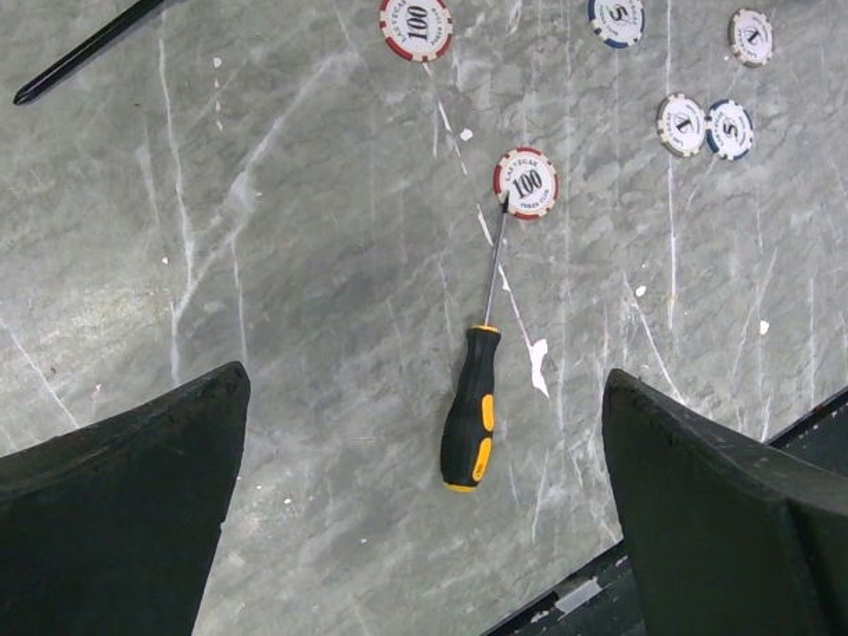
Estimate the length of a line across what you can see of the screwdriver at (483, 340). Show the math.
True span ≈ 15.2 cm
Edges: (459, 490), (506, 203)
Span in the image = sqrt((506 - 459)^2 + (490 - 203)^2) = 291 px
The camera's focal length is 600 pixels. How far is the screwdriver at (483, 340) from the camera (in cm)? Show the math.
Distance from the camera = focal length * true span / span in the image = 600 * 15.2 / 291 = 31.3 cm
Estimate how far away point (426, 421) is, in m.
0.31
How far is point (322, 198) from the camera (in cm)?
29.5
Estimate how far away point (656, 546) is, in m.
0.11
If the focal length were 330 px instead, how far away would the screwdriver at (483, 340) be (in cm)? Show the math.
Distance from the camera = focal length * true span / span in the image = 330 * 15.2 / 291 = 17.2 cm
